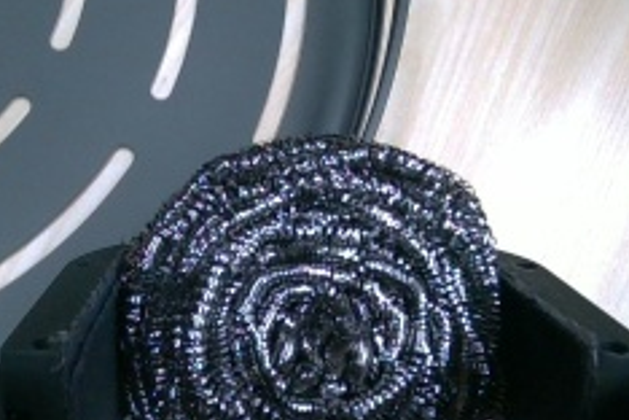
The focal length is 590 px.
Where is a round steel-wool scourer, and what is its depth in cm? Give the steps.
Position in the image: (313, 300)
Edges: (122, 332), (495, 332)
Size in the image = 495 - 122 = 373 px
Actual size: about 5.5 cm
Depth = focal length * actual size / size in the image = 590 * 5.5 / 373 = 8.7 cm
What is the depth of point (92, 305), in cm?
7.9
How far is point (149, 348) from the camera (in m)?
0.084
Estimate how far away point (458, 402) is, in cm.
8.3
